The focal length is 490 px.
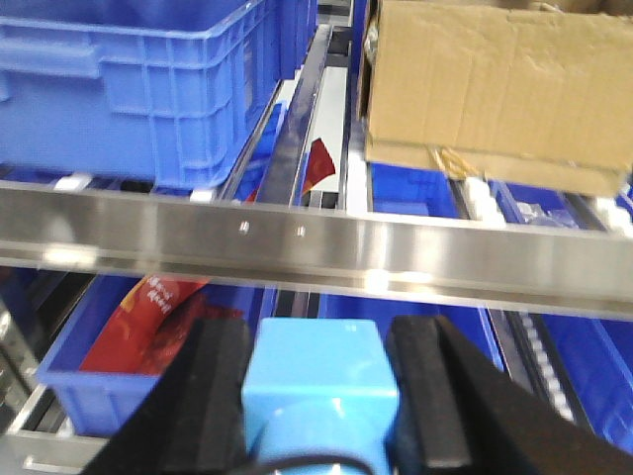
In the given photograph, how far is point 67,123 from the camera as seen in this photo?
509 millimetres

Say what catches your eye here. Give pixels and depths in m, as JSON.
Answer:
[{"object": "cardboard box", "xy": [495, 89], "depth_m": 0.526}, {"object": "blue bin", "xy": [94, 391], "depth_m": 0.828}, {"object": "steel rail", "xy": [298, 242], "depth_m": 0.498}, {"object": "light blue block", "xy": [316, 361], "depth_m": 0.101}]

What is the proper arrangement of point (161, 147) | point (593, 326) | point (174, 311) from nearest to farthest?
point (161, 147) → point (593, 326) → point (174, 311)

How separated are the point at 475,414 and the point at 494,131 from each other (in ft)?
1.690

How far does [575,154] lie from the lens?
54.7 centimetres

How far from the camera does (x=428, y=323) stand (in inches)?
4.33

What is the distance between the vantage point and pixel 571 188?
0.570 metres

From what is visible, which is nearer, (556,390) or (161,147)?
(161,147)

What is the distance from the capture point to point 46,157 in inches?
21.35

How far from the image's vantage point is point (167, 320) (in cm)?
112.8

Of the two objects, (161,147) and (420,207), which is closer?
(161,147)

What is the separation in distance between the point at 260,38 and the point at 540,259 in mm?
457

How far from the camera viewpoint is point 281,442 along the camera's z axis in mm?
86

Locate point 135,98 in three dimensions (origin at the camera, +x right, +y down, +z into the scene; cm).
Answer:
(-17.0, -11.9, 47.7)

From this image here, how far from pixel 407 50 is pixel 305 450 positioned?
0.501m

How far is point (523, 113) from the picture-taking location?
21.01 inches

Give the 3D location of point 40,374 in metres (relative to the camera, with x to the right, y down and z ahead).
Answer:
(-0.441, 0.247, 0.808)

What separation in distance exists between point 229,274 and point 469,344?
42.7 cm
